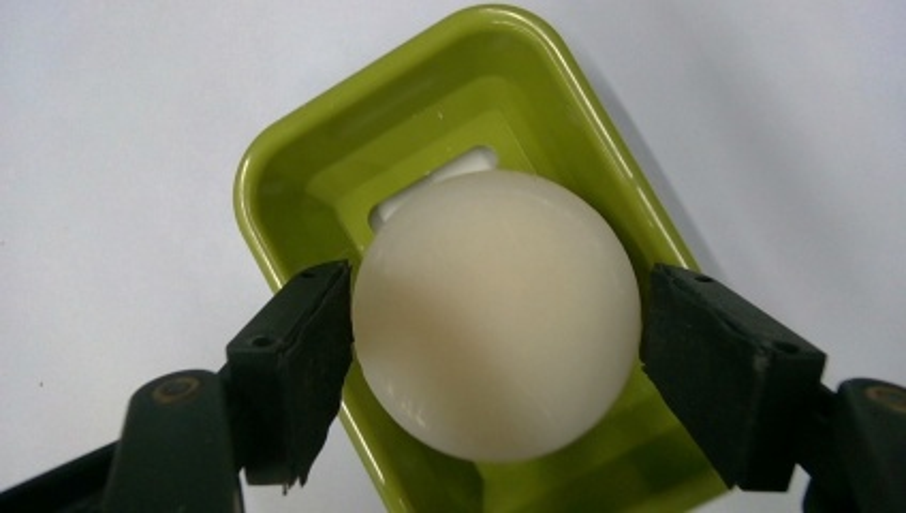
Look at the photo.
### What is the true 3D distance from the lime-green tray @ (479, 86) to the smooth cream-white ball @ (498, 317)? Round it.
7 centimeters.

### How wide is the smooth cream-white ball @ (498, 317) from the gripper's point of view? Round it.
5 centimeters.

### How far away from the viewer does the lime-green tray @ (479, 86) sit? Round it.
13 centimeters.

